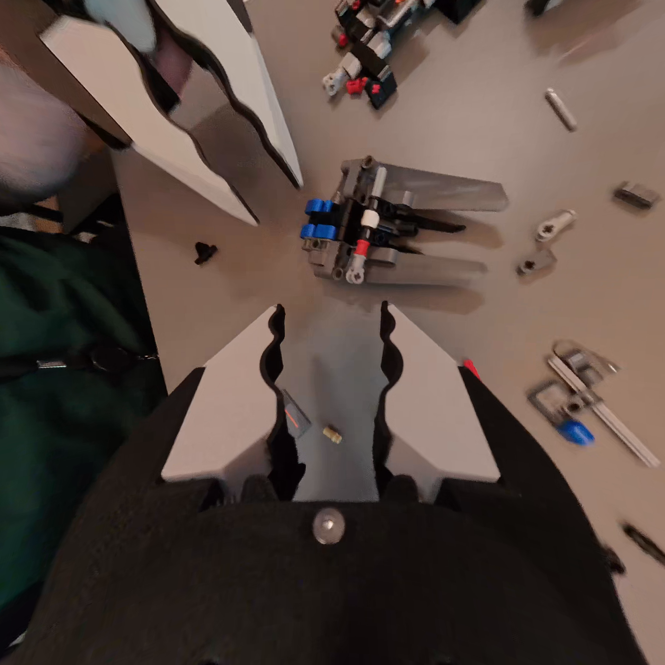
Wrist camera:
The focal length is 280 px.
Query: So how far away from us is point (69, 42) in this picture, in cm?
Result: 11.3 centimeters.
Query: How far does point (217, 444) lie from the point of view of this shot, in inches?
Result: 2.6 inches.
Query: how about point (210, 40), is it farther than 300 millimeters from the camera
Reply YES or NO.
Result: NO.
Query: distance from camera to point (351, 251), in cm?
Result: 16.6 centimeters.
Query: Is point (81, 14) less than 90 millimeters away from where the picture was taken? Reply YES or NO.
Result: NO.
